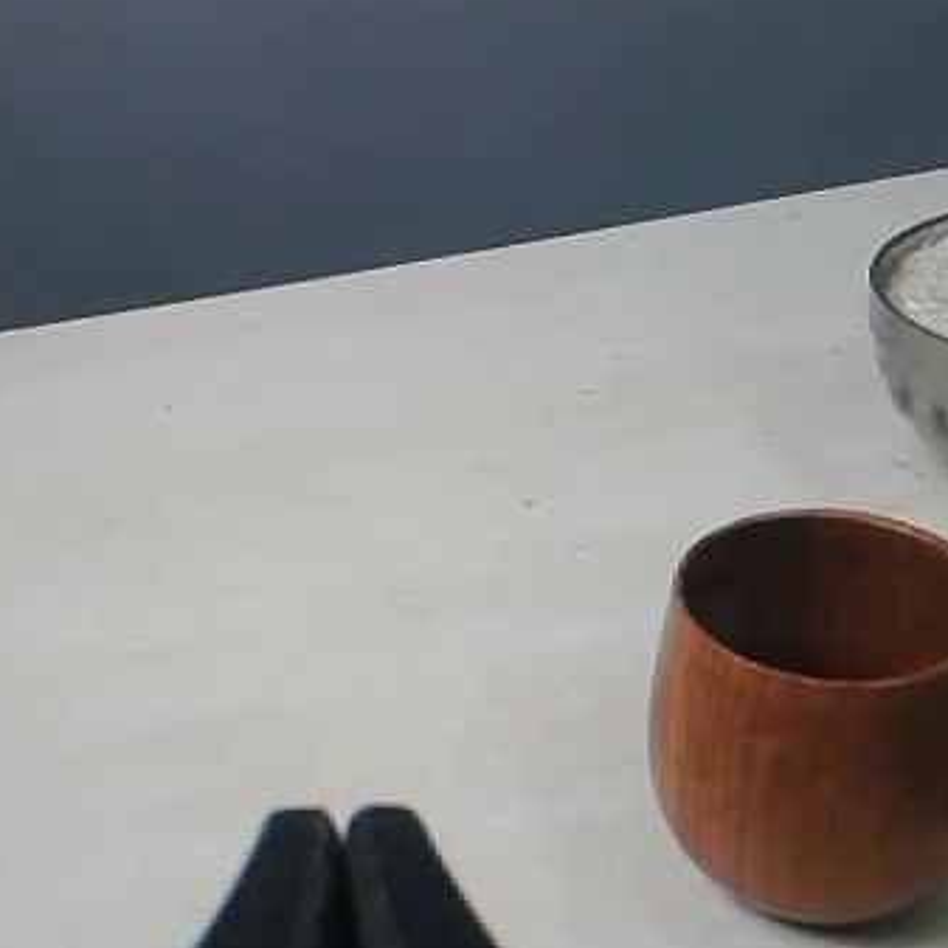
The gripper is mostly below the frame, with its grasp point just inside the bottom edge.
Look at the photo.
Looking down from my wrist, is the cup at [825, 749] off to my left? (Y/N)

N

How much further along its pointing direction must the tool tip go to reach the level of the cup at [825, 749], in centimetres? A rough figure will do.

Around 15 cm forward.

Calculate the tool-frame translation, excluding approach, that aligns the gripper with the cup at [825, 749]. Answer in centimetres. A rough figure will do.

It's 10 cm right and 7 cm down.

